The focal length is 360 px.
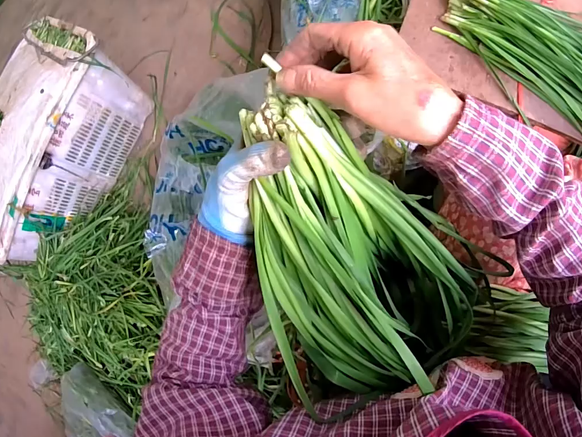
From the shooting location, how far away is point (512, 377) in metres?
0.256

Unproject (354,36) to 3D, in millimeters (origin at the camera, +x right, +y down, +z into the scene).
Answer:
(38, -113, 198)

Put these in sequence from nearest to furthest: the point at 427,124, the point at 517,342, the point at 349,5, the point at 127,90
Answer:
1. the point at 427,124
2. the point at 517,342
3. the point at 349,5
4. the point at 127,90

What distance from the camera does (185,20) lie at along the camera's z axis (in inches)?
41.17

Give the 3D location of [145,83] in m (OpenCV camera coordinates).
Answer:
(-0.492, -0.424, 1.040)

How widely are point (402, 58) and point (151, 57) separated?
1.128 m

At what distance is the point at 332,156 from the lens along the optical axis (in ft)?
0.809

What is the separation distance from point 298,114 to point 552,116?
0.397 meters

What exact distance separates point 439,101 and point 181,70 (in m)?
1.002

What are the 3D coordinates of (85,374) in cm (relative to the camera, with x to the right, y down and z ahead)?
(-56.5, 43.8, 78.4)

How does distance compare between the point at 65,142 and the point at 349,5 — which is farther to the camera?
the point at 65,142

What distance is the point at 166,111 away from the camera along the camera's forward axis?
0.994 m

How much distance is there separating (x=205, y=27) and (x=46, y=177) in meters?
0.674

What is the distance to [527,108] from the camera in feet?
1.289

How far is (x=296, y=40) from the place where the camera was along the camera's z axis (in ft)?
0.735

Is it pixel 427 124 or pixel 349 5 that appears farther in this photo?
pixel 349 5

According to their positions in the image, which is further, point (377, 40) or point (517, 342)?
point (517, 342)

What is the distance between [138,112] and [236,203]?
0.842m

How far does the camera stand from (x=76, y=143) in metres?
0.787

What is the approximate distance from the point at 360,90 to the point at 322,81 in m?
0.028

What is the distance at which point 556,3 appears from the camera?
38.3 cm

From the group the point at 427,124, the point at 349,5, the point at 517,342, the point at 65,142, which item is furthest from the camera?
the point at 65,142

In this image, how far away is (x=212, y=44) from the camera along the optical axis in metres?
0.976
